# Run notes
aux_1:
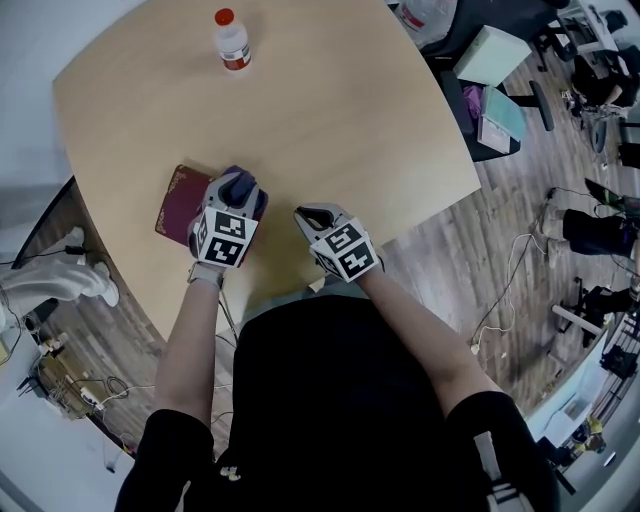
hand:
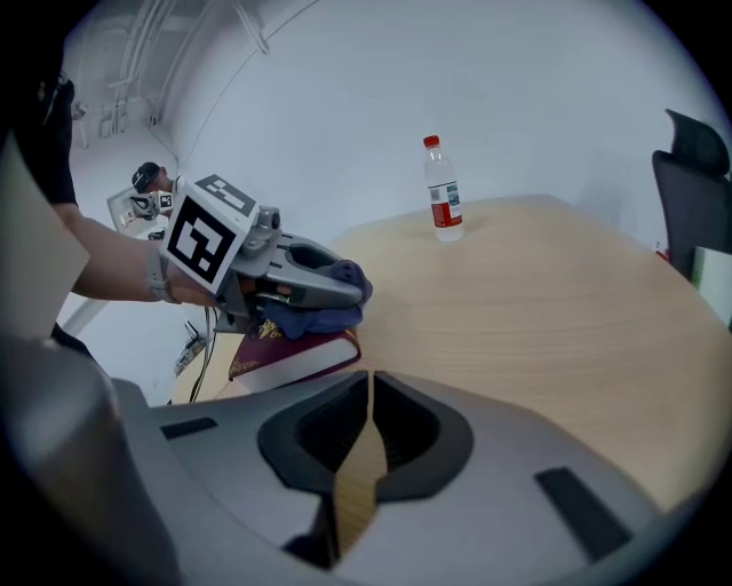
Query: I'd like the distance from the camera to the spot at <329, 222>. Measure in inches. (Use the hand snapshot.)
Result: 41.7 inches.
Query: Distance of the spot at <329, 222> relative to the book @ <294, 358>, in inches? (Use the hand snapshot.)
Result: 41.1 inches.
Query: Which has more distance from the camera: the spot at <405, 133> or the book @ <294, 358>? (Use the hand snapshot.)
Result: The spot at <405, 133>.
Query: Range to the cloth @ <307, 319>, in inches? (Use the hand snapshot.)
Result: 6.7 inches.
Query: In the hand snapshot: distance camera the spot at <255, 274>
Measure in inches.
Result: 4.8 inches.
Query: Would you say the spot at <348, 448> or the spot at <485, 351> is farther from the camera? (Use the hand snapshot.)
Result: The spot at <485, 351>.
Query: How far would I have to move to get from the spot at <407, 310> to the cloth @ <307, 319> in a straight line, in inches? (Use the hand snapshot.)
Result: 5.2 inches.
